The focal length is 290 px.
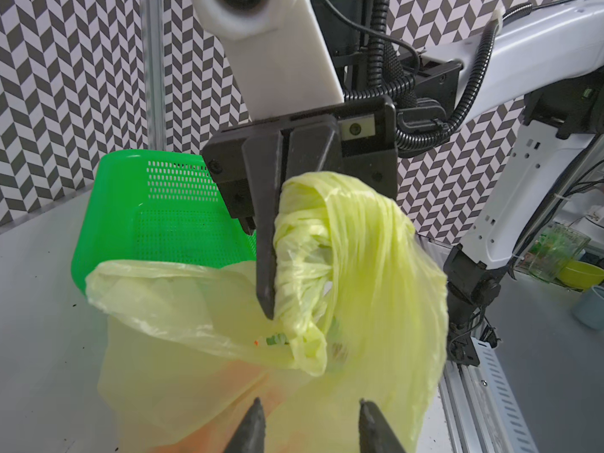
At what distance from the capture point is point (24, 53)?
424 millimetres

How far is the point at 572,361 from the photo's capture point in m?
0.527

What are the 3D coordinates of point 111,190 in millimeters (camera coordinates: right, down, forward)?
(-296, -49, 443)

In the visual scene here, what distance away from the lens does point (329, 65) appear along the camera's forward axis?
0.450 ft

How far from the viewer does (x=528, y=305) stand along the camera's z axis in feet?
2.102

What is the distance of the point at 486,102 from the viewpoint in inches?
10.13

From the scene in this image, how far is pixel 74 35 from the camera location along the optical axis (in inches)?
19.32

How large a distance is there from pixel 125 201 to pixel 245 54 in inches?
18.23

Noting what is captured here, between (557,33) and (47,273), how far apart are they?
0.625 m

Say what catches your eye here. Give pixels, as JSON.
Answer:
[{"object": "green mesh basket", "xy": [139, 214]}]

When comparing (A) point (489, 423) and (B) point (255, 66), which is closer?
(B) point (255, 66)

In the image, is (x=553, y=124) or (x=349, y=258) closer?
(x=349, y=258)

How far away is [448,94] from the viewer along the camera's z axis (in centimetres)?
22.5

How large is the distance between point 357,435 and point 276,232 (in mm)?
88

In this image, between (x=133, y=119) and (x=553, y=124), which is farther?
(x=133, y=119)

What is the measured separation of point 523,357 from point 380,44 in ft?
1.862

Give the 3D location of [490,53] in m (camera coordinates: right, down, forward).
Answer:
(0.145, -0.124, 0.232)

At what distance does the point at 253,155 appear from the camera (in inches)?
5.27
